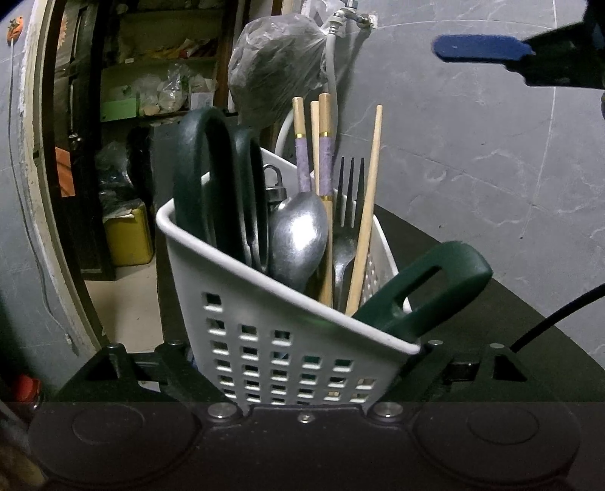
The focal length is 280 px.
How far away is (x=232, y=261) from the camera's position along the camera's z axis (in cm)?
6.6

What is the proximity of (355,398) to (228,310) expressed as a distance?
0.196 feet

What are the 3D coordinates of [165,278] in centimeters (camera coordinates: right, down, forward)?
(-17.6, 2.3, 32.2)

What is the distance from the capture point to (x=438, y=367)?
0.078m

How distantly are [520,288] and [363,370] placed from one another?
17.21 inches

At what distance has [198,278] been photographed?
7.0 centimetres

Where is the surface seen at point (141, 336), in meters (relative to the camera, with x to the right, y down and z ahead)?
(-0.756, 0.353, 1.106)

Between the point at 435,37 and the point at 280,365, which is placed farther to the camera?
the point at 435,37

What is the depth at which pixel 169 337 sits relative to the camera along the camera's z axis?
0.243 m

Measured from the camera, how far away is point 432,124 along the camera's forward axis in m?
0.468

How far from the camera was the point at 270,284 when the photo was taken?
0.223 feet

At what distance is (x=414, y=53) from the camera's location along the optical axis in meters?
0.444

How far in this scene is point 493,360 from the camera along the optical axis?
75 mm

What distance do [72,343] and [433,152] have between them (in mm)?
1204

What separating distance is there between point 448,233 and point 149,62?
1.971 m

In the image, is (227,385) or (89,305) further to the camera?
(89,305)

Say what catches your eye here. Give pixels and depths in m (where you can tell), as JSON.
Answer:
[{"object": "white utensil basket", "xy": [287, 340], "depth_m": 0.080}, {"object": "spoon", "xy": [298, 234], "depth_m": 0.140}, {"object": "fork", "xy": [346, 226]}, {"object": "plastic bag", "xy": [275, 68], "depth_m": 0.489}]

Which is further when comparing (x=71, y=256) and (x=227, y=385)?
(x=71, y=256)
